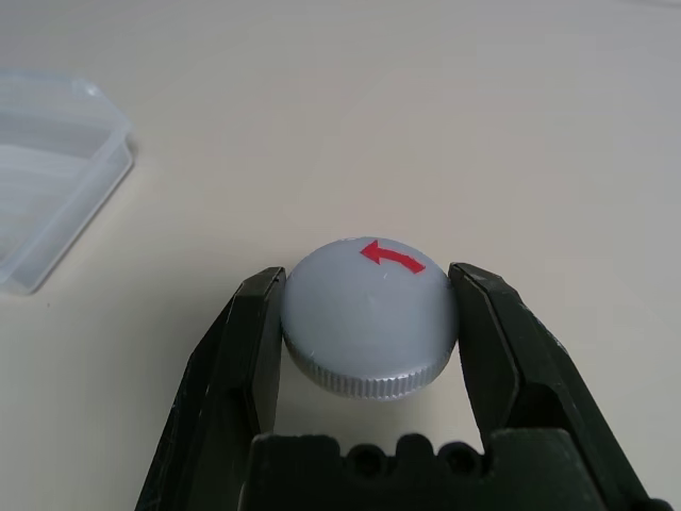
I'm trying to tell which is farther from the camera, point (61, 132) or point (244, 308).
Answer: point (61, 132)
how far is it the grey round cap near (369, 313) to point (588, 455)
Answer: 2.2 in
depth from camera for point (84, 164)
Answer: 9.3 in
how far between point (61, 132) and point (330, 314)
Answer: 9.0 in
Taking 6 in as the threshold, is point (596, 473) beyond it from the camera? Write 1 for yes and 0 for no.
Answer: 0
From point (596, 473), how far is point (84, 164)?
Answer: 10.4 in
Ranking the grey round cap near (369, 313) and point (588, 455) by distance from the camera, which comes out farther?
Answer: the grey round cap near (369, 313)
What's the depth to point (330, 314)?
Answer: 4.3 in
